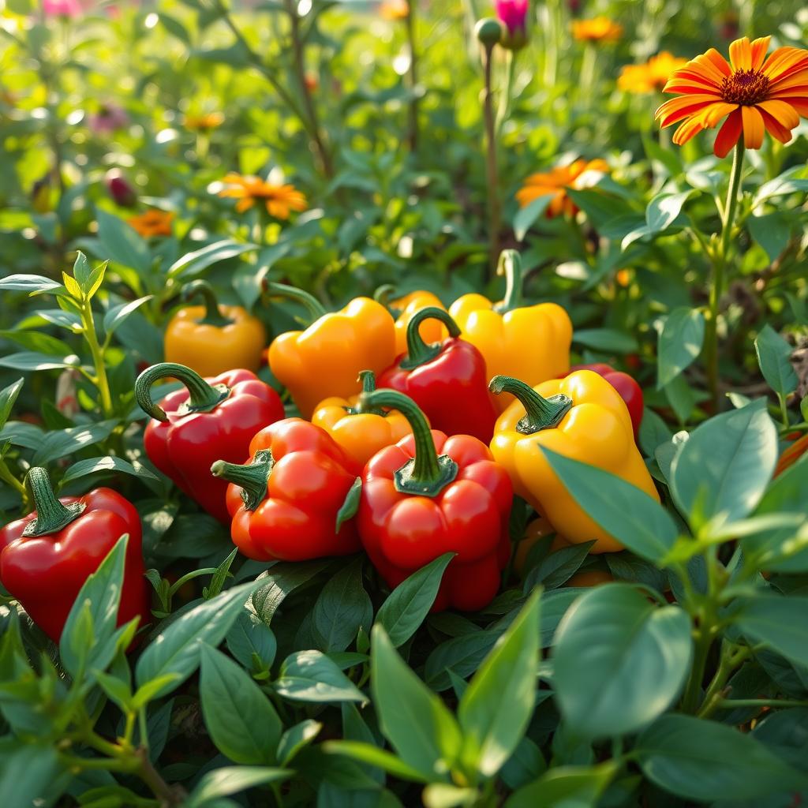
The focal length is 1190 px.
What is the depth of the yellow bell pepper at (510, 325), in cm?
71.6
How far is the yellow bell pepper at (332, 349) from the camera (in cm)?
71.9
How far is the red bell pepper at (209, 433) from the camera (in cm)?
68.5
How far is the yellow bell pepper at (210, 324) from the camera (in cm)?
79.1
